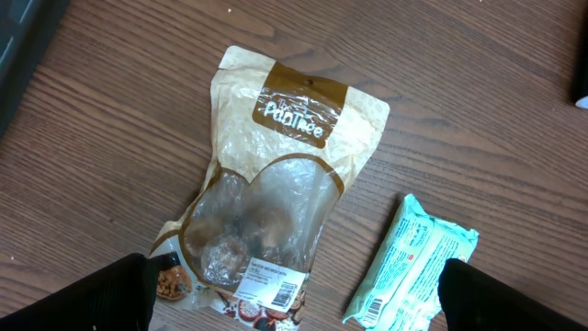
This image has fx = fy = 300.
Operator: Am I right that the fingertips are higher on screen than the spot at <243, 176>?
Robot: No.
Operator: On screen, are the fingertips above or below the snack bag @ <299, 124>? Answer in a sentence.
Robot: The fingertips appear below the snack bag @ <299, 124> in the photo.
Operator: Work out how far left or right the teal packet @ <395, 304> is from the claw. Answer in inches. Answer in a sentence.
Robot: Lining my fingers up with the teal packet @ <395, 304> takes a sideways move of 3.5in right.
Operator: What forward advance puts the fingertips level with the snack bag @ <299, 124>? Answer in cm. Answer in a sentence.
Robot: The axial distance from the jaws to the snack bag @ <299, 124> is 17.2cm.
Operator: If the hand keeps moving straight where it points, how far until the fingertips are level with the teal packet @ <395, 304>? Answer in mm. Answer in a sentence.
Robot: The gripper's remaining advance to be level with the teal packet @ <395, 304> is 111mm.
